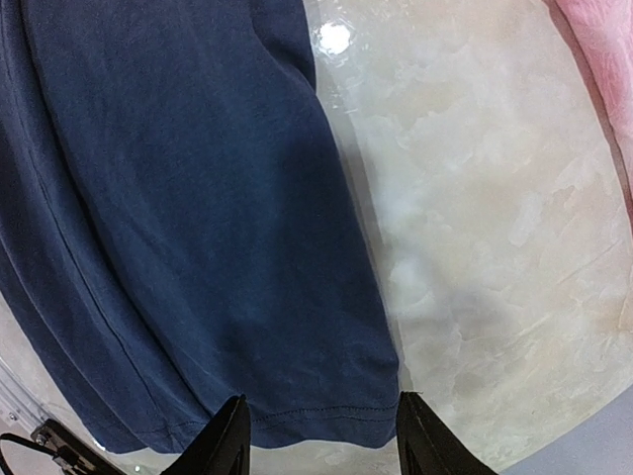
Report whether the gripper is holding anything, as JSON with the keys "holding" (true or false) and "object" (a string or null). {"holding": false, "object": null}
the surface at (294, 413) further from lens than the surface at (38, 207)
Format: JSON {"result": true}
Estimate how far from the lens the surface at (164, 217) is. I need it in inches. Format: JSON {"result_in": 5.4}
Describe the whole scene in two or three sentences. A dark blue piece of fabric, which looks like a garment, lies on a shiny, cream-coloured surface with a marbled look. Part of something pink shows at the upper right, and a black cable and some metallic parts are at the lower left. Two black gripper fingers reach in from the bottom edge.
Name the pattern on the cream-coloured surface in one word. Marbled
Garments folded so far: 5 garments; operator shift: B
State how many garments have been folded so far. So far, 5 garments have been folded.
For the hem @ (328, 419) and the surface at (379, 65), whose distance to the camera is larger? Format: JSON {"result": "hem @ (328, 419)"}
